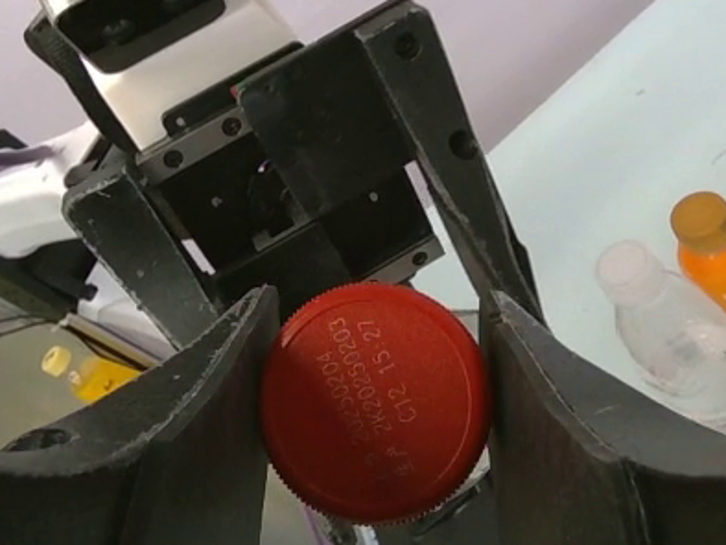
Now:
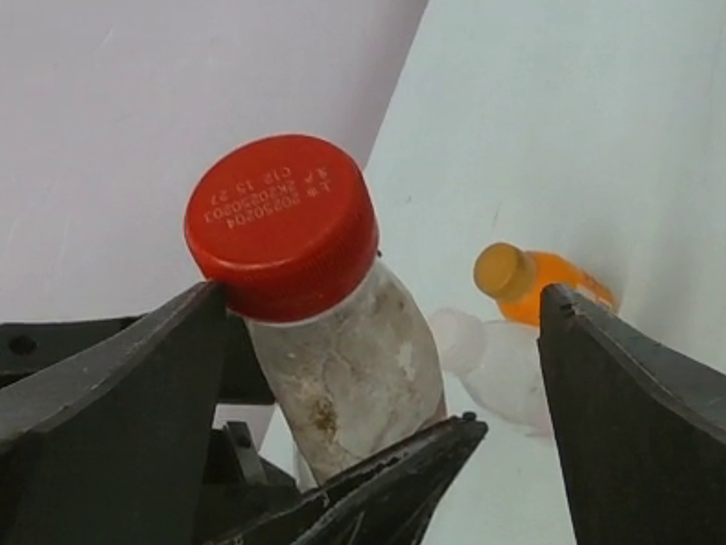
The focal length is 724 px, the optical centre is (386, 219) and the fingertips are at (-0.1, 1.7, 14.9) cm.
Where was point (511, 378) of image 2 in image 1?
[658, 327]
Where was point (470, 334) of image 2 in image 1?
[650, 277]
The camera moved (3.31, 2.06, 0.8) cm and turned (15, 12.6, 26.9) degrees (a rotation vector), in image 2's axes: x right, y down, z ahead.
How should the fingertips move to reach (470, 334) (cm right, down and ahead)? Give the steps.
Match in image 1: (650, 277)
Lens distortion: small
Corrected for the turn = (650, 277) rotated by (-15, -12.6, -26.9) degrees = (532, 371)
Shift in x = 532 - 470 = 62 px
Pixels from centre = 532 - 386 = 146 px
Depth = (focal length * move right - pixels from centre * move ahead) / shift = (724 * 3.31 - 146 * 0.8) / 62 = (2396.44 - 116.8) / 62 = 2279.64 / 62 = 36.8 cm
Right of the camera = (x - centre x) * depth / focal length = (470 - 386) * 36.8 / 724 = 4.3 cm
Down from the camera = (y - centre y) * depth / focal length = (334 - 219) * 36.8 / 724 = 5.8 cm
From the fingertips = (right, down, depth) - fingertips = (4.3, 5.8, 36.8) - (-0.1, 1.7, 14.9) = (4.4, 4.1, 21.9) cm
Between the fingers? no
